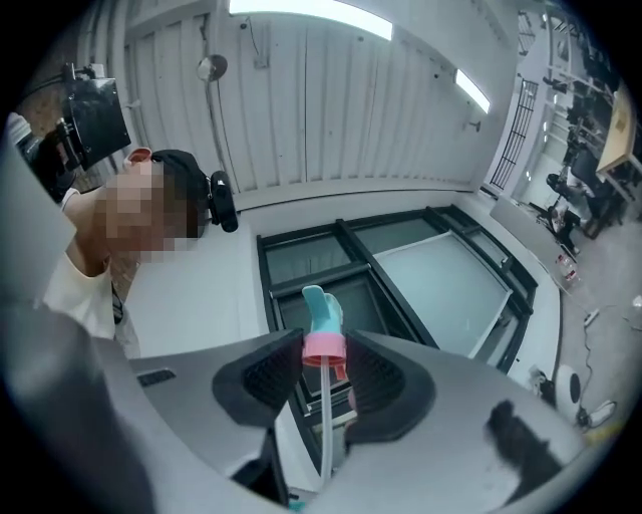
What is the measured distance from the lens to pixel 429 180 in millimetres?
2325

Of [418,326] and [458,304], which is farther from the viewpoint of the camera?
[458,304]

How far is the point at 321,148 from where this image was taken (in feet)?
4.747

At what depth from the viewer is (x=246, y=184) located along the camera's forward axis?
1.463 metres

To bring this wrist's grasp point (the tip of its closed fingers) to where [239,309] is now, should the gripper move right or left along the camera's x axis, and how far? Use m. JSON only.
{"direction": "left", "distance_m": 0.452}

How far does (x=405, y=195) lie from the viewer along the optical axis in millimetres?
2032

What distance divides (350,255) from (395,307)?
0.700m

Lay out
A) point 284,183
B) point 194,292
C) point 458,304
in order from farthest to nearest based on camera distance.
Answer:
point 284,183 → point 458,304 → point 194,292

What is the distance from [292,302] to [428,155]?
2.905 m

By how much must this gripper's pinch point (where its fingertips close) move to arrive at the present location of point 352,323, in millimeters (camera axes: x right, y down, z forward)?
(238, 496, 1084)

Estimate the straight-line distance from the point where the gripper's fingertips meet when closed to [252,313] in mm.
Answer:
756

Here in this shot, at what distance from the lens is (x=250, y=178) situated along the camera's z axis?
56.57 inches

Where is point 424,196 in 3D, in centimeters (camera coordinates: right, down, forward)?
(169.9, -105.0, 219.7)

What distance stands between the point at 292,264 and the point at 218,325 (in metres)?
0.903

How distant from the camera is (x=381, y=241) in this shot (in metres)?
1.816

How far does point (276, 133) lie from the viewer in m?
1.191

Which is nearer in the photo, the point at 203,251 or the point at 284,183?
the point at 203,251

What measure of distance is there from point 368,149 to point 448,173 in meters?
2.137

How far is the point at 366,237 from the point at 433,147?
1.971 m

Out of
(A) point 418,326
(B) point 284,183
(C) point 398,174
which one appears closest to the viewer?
(A) point 418,326

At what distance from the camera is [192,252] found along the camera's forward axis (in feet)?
3.134

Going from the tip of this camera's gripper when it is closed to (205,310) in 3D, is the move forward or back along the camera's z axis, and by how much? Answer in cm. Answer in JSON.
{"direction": "forward", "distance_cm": 58.2}

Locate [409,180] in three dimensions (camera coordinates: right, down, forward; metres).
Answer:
(1.394, -1.279, 2.136)

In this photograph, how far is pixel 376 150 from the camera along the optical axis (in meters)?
1.628

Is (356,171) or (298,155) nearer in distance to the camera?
(298,155)

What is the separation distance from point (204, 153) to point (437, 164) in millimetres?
3410

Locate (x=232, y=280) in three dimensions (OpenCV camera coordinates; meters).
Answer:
(-0.569, 0.139, 0.838)
